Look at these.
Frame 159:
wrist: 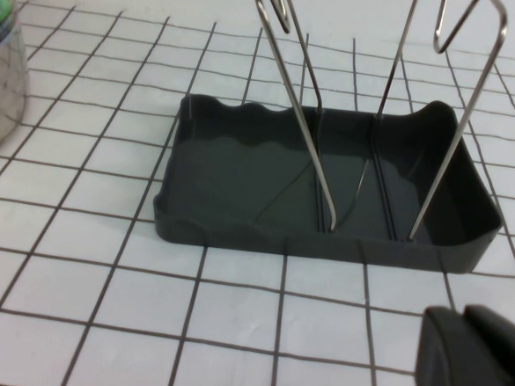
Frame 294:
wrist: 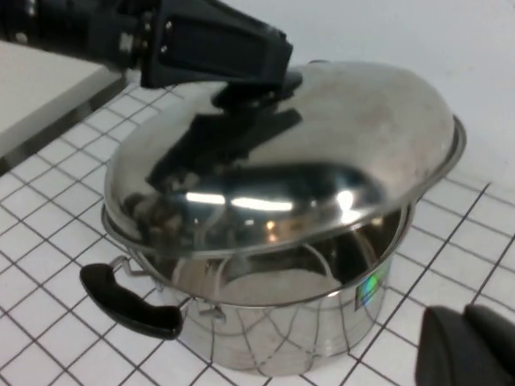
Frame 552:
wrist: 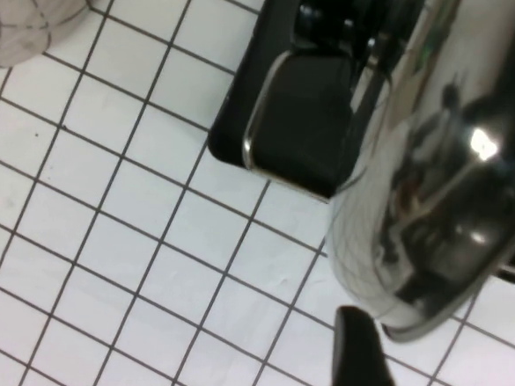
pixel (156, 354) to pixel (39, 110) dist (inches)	7
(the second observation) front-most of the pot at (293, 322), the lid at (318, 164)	lid
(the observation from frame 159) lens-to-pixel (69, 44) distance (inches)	20
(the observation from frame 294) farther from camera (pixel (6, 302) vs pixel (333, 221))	pixel (6, 302)
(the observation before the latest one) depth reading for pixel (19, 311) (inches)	21
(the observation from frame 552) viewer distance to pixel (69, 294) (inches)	14
